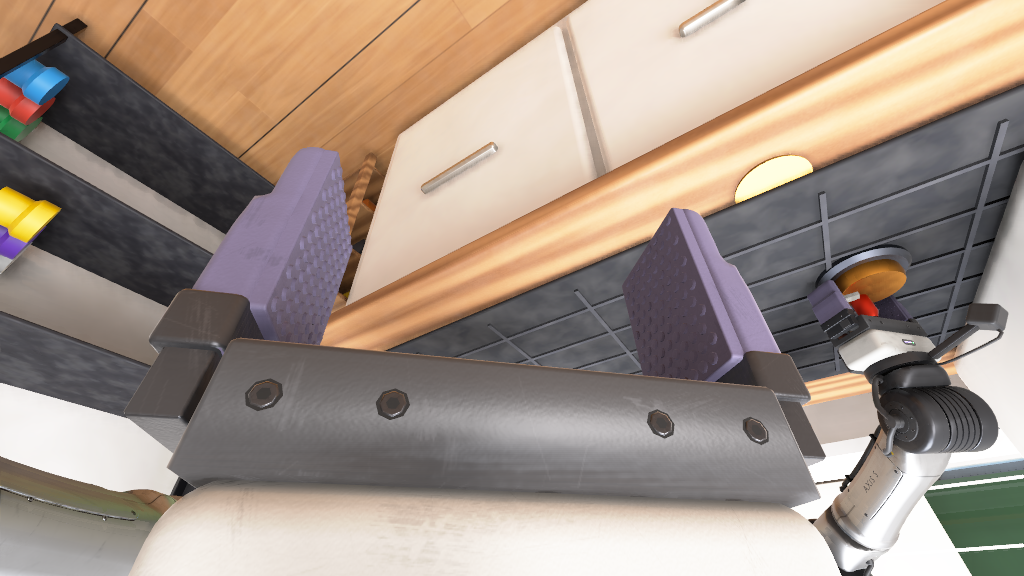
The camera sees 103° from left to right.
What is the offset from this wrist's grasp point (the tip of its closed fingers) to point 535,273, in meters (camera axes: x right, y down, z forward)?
(0.036, -0.002, 0.452)

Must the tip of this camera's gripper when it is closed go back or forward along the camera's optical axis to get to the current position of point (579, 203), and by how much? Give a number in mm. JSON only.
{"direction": "forward", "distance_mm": 360}

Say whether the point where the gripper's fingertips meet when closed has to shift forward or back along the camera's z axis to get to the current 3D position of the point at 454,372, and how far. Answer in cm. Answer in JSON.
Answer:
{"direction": "back", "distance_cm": 6.4}

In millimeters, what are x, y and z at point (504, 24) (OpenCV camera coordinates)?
(-20, -719, 1121)

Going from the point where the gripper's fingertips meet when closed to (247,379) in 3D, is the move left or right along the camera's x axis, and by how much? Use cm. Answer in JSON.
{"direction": "left", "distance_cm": 3.5}

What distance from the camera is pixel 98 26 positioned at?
111.2 cm

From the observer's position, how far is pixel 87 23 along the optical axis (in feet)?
3.63

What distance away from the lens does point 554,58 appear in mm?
949

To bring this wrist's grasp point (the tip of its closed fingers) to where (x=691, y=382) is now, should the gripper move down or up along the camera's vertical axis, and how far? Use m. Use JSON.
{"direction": "down", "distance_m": 0.036}

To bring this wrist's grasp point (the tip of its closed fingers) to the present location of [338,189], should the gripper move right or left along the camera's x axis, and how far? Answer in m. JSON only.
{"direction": "left", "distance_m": 0.044}

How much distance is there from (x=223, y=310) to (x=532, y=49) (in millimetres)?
1165

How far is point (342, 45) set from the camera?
3.792 feet

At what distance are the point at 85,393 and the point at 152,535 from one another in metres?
1.44

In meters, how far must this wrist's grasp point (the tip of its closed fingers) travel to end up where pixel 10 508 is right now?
0.31

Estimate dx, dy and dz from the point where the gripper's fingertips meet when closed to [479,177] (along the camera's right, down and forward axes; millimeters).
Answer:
(-64, -207, 709)

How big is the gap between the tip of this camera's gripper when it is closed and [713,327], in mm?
66

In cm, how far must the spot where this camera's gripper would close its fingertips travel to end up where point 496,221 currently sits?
59.5

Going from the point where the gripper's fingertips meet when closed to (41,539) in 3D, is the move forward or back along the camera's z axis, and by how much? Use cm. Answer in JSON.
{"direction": "forward", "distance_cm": 10.7}

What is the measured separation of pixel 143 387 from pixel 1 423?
1.53 m

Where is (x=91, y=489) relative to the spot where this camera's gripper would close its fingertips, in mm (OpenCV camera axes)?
(-298, 163, 164)
